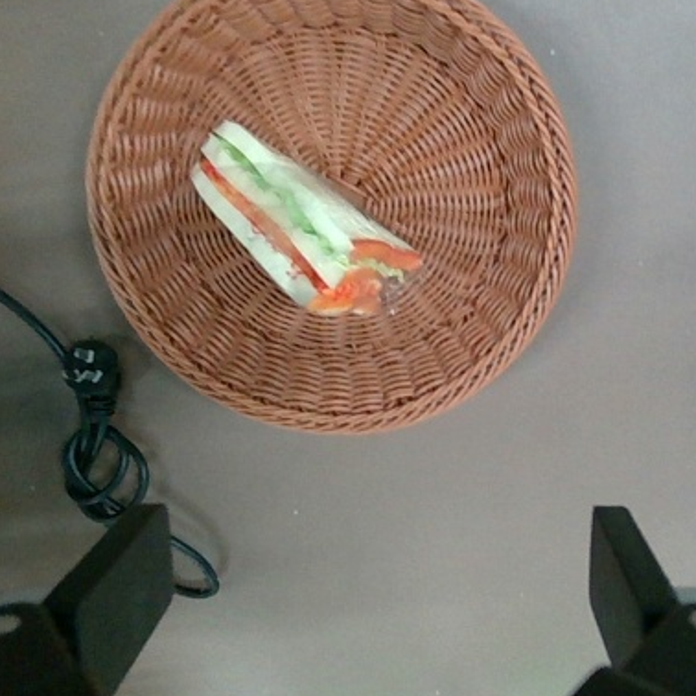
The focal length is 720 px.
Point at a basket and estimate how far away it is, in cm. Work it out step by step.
Pixel: (490, 78)
Edges: (87, 191), (575, 191)
Size in the image = 575 - 87 = 488 px
Real size ≈ 28.8 cm
Distance from the camera = focal length * real size / size in the image = 720 * 28.8 / 488 = 42.5 cm
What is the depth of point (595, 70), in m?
0.462
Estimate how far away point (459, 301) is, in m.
0.489
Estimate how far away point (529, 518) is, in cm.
55.9
